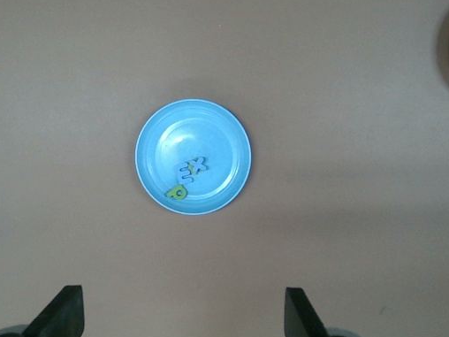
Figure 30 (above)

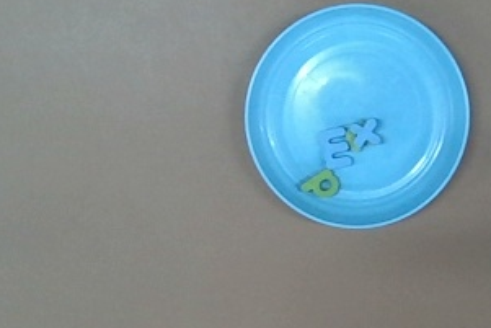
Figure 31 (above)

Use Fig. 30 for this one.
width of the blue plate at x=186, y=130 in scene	20.3 centimetres
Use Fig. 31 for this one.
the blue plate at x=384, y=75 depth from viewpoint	57.6 centimetres
